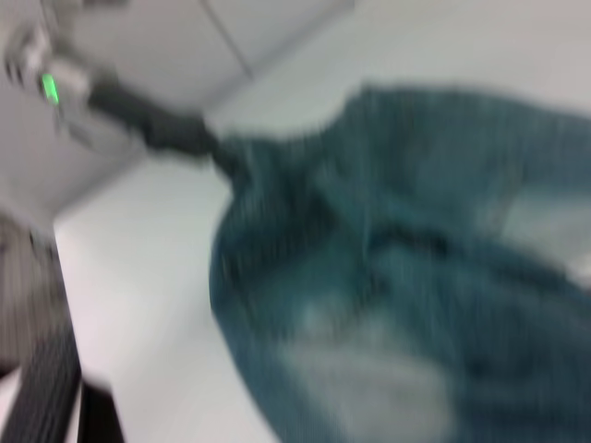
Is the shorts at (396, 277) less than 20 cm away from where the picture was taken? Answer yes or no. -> No.
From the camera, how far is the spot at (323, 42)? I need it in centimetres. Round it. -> 95
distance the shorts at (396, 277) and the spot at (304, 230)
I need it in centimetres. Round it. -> 13
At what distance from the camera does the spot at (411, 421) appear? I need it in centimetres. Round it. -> 34
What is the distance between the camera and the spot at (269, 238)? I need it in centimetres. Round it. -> 53
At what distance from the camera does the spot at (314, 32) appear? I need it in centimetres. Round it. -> 95
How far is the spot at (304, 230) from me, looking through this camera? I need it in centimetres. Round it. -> 53
